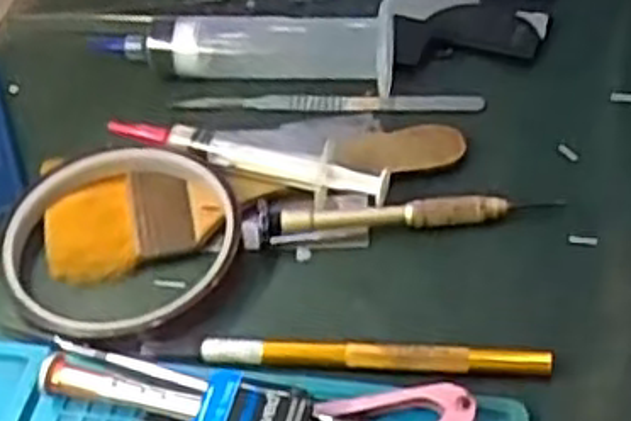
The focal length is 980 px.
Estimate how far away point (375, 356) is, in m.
0.320
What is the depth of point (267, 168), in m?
0.369
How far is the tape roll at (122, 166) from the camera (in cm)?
35.2
